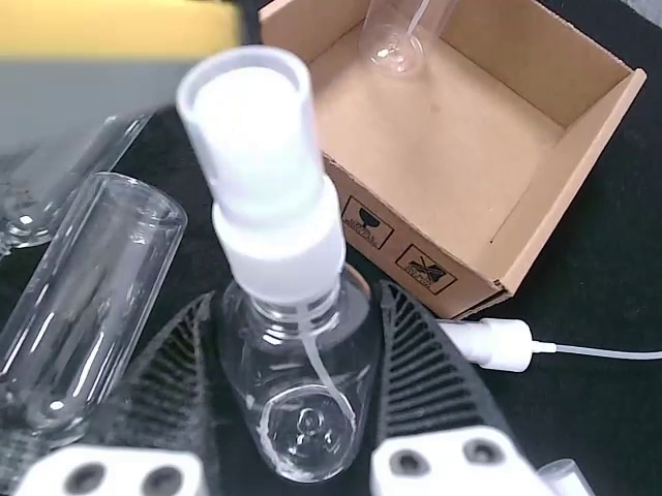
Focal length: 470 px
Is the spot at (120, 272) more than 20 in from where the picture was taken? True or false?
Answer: False
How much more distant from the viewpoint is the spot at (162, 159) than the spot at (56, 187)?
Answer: The depth of the spot at (162, 159) minus the depth of the spot at (56, 187) comes out to 1.4 in.
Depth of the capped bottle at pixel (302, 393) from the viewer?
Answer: The capped bottle at pixel (302, 393) is at a depth of 4.5 in.
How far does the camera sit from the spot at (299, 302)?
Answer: In this image, the depth of the spot at (299, 302) is roughly 3.8 in.
